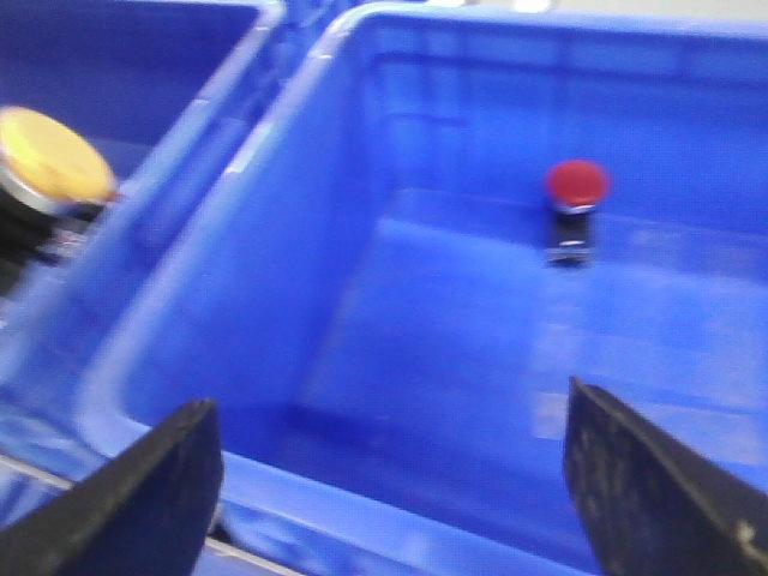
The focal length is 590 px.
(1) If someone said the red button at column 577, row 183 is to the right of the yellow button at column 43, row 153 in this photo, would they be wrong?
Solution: no
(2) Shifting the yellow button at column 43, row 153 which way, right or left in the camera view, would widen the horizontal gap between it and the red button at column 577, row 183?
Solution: left
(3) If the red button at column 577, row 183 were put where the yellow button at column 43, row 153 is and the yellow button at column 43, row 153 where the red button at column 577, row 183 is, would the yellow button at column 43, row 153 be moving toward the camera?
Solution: no
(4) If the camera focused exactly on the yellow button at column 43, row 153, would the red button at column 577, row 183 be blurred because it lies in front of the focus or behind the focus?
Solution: behind the focus
